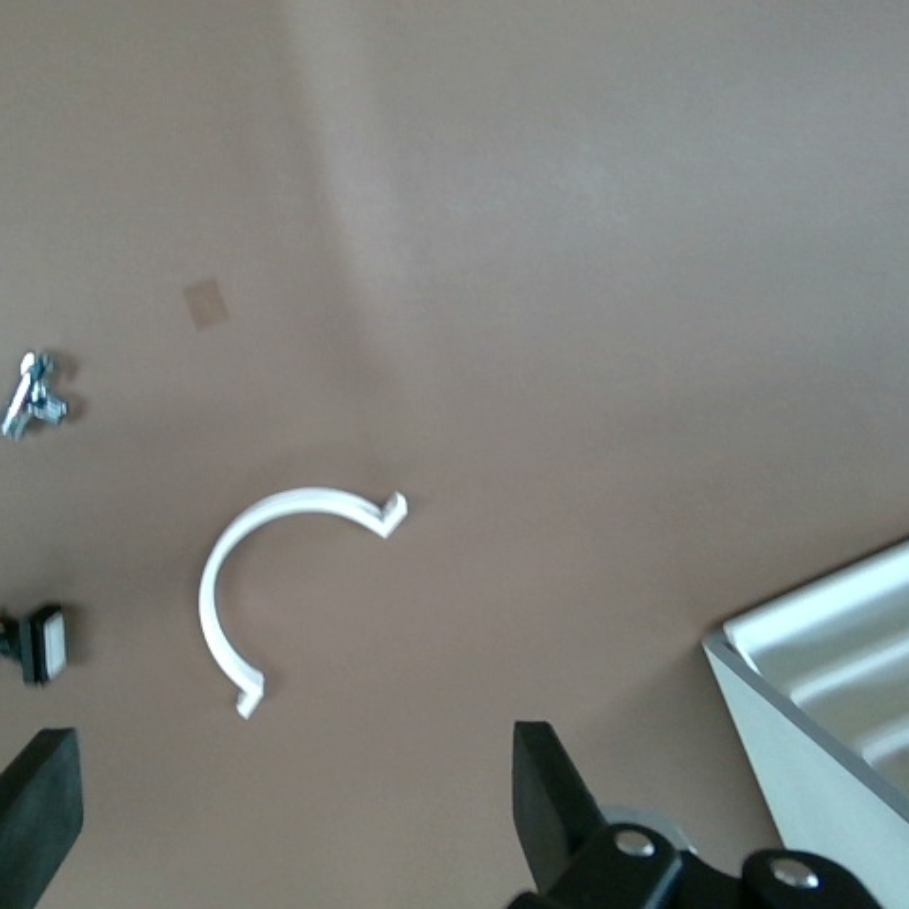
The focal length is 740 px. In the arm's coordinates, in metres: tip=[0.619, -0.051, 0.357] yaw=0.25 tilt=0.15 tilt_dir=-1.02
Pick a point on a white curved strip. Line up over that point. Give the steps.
White curved strip: at (313, 500)
Spot straight below the gripper: (308, 432)
Gap right in the image ~ 0.002 m
Gap up in the image ~ -0.047 m
Image right, in the arm's axes = (cos(yaw), sin(yaw)) = (cos(0.25), sin(0.25)) = (0.969, 0.247)
Image up, in the arm's axes = (-sin(yaw), cos(yaw)) = (-0.247, 0.969)
Move = gap right * image right + gap up * image up = 0.002 * (0.969, 0.247) + (-0.047) * (-0.247, 0.969) = (0.014, -0.045) m
Target = tip + move = (0.619, -0.051) + (0.014, -0.045) = (0.633, -0.096) m
Distance to move = sqrt(0.014**2 + (-0.045)**2) = 0.047 m
Already lined up (within 0.02 m)? 0.047 >= 0.02, so no
